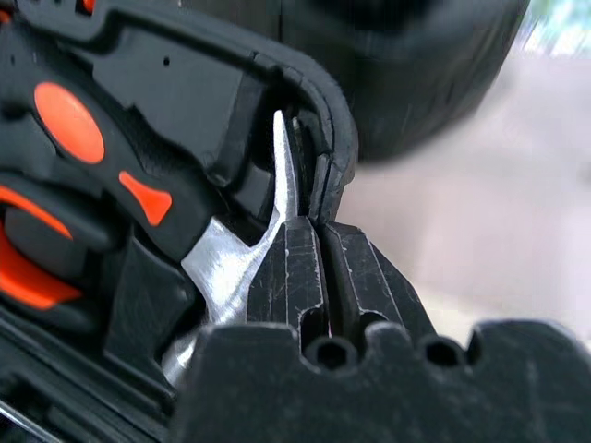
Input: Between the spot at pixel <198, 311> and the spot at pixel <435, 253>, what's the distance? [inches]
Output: Around 5.7 in, point to point.
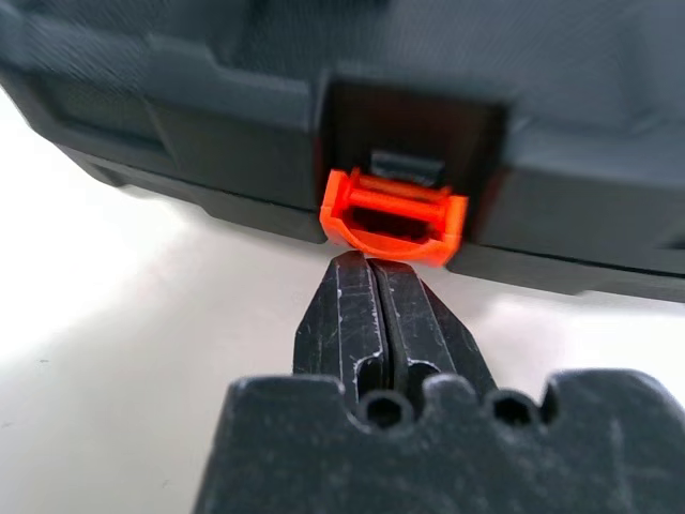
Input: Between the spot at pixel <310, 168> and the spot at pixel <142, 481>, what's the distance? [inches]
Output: Around 3.3 in, point to point.
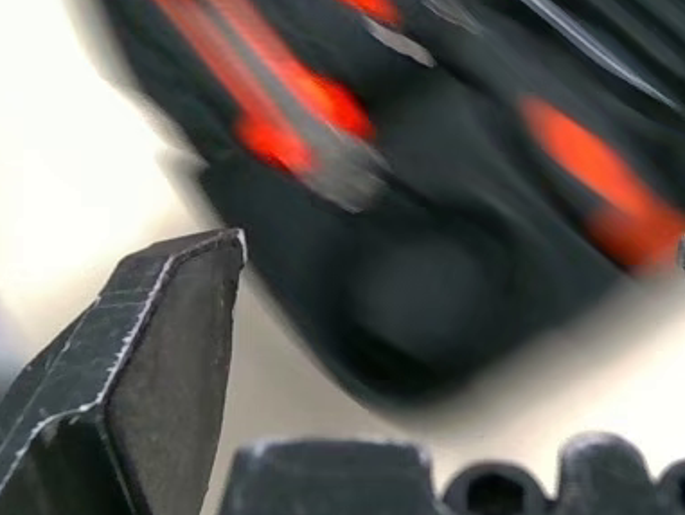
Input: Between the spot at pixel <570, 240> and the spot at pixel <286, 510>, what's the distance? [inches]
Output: Around 5.4 in, point to point.
